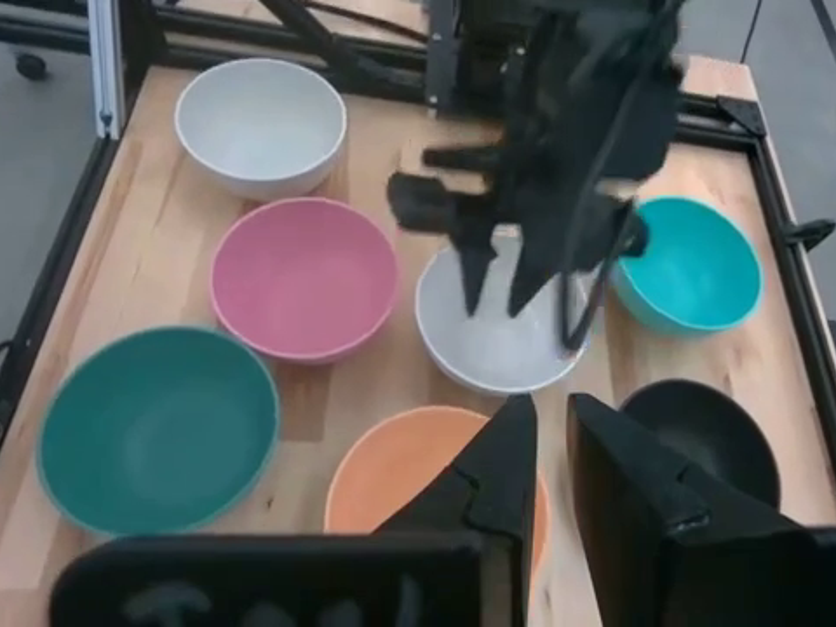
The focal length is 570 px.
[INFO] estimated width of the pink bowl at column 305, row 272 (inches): 5.9
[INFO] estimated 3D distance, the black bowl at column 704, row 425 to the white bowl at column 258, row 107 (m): 0.530
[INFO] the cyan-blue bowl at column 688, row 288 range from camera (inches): 23.5
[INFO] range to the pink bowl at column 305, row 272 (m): 0.530
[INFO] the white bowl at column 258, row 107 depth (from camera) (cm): 56.7
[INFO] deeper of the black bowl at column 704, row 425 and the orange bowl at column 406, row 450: black bowl
